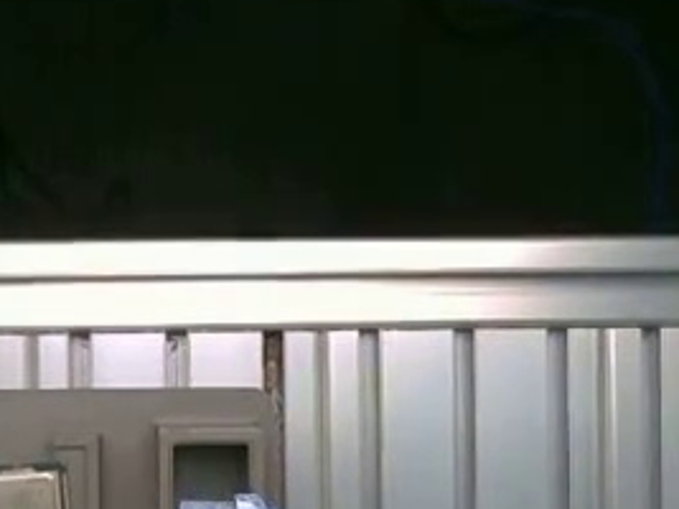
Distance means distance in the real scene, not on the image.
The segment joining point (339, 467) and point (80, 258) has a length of 0.14 m.
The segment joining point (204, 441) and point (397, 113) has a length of 0.99 m.
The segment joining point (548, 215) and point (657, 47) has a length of 0.26 m.
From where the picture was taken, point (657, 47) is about 1.40 m away.
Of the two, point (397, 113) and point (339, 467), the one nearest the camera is point (339, 467).
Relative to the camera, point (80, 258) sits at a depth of 0.41 m.
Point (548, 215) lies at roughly 1.35 m from the camera.
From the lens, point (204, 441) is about 0.37 m away.
